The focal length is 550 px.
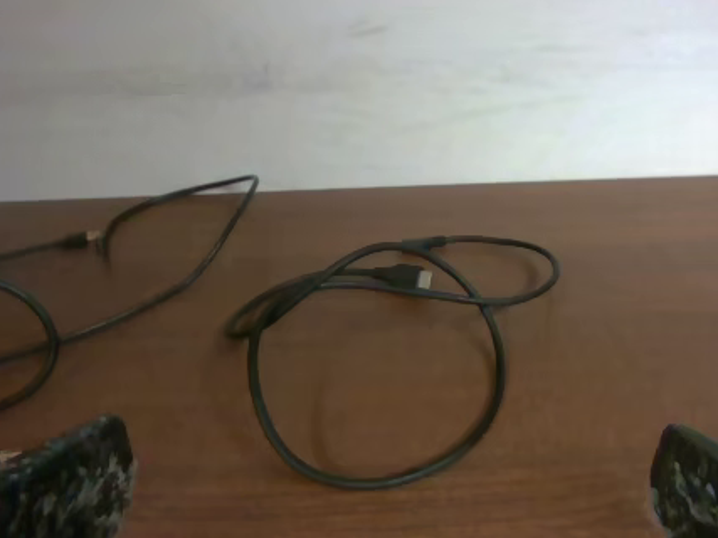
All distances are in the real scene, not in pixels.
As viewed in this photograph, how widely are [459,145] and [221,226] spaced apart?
0.268 meters

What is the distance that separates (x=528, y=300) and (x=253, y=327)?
210 mm

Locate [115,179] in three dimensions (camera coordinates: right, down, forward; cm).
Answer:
(-28.0, -10.4, 65.0)

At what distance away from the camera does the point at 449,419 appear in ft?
1.059

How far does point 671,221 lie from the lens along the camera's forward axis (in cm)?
50.2

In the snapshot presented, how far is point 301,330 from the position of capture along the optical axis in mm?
411

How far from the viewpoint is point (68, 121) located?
0.620m

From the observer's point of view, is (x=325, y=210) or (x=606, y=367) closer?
(x=606, y=367)

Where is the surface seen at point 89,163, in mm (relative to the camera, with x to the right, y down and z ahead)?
(-305, -120, 644)

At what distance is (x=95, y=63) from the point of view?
0.583 m

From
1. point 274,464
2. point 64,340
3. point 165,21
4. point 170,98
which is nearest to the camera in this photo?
point 274,464

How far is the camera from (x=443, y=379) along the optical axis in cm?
35.2

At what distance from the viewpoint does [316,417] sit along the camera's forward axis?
0.335m

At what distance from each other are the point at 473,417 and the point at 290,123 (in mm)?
396

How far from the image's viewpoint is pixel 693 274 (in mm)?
423

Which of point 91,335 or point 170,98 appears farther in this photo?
point 170,98

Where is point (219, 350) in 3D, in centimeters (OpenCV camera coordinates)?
(-9.8, 5.8, 39.8)

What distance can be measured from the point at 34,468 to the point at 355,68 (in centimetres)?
54.0

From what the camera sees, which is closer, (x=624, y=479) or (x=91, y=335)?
(x=624, y=479)

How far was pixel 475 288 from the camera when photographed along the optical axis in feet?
1.419

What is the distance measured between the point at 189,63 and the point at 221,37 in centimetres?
4.5

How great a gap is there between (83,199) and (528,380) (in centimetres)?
55.7

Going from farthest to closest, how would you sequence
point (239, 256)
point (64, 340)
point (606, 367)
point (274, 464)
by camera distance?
point (239, 256) > point (64, 340) > point (606, 367) > point (274, 464)
